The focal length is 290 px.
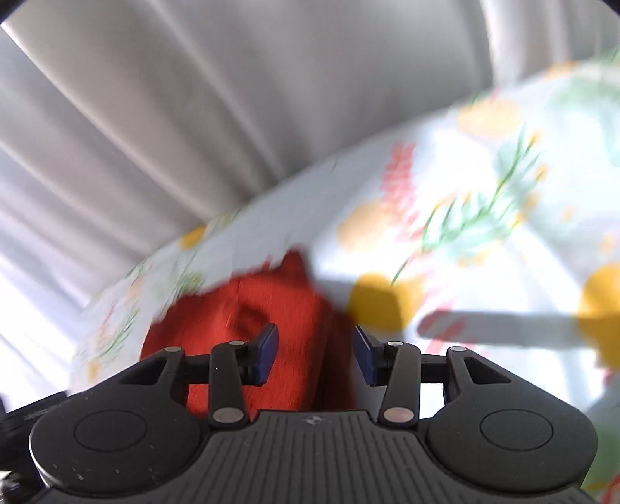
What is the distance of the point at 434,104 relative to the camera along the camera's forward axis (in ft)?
1.064

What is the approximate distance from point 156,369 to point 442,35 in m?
0.396

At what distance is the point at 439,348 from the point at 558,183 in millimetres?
168

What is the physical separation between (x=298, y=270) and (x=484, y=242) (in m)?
0.160

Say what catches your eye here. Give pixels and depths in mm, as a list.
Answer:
- sheet (465, 217): 209 mm

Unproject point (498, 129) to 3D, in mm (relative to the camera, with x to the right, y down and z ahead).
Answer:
(180, -129, 220)

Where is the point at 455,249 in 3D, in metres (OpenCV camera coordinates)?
(0.107, -0.009, 0.202)

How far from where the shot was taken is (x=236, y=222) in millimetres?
384

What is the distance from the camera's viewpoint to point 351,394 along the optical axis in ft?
0.538

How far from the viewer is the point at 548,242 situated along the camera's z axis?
0.513ft

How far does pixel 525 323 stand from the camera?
146 mm

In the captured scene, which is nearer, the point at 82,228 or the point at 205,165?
the point at 205,165

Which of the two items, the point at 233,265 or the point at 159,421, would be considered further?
the point at 233,265

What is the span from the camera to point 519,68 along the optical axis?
246 mm

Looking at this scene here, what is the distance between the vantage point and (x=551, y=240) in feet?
0.507

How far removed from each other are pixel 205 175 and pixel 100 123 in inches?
6.75

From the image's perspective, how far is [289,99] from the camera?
319 millimetres

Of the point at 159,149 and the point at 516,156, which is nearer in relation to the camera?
the point at 516,156
